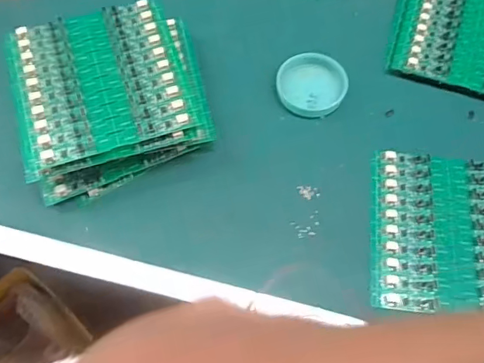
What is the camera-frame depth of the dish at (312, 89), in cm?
44.3
